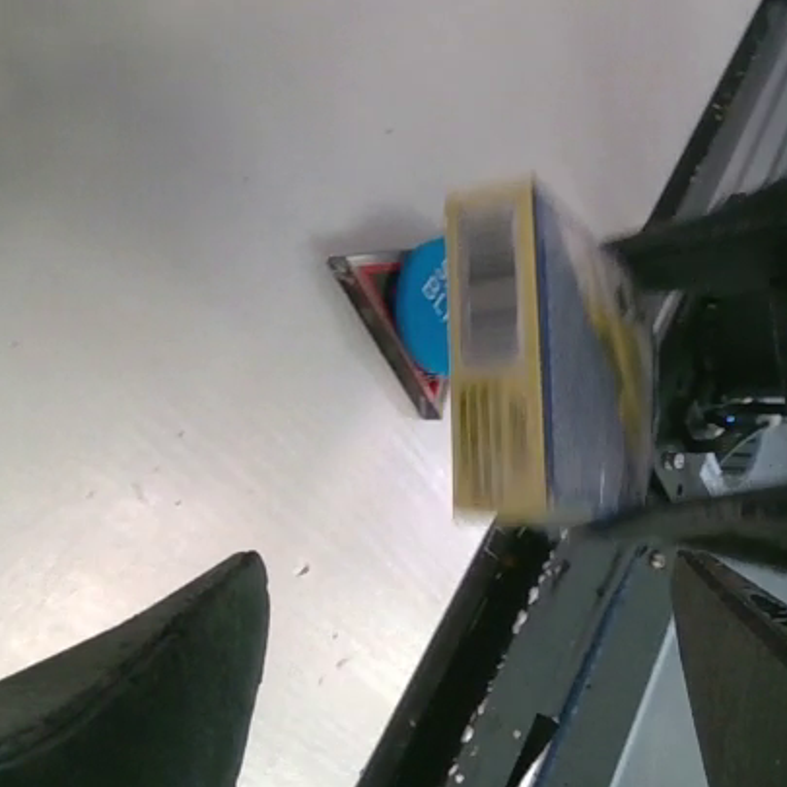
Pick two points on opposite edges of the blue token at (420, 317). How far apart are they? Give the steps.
True size ≈ 4.2 cm
Opposite edges: (419, 248), (422, 370)
Size in the image = √((422 − 419)² + (370 − 248)²) = 122 px
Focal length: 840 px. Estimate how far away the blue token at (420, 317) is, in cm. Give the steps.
Distance = focal length × true size / size in the image = 840 × 4.2 / 122 = 28.9 cm
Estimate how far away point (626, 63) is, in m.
0.411
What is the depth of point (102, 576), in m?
0.220
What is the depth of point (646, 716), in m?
0.454
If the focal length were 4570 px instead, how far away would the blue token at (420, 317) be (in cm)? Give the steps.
Distance = focal length × true size / size in the image = 4570 × 4.2 / 122 = 157.3 cm
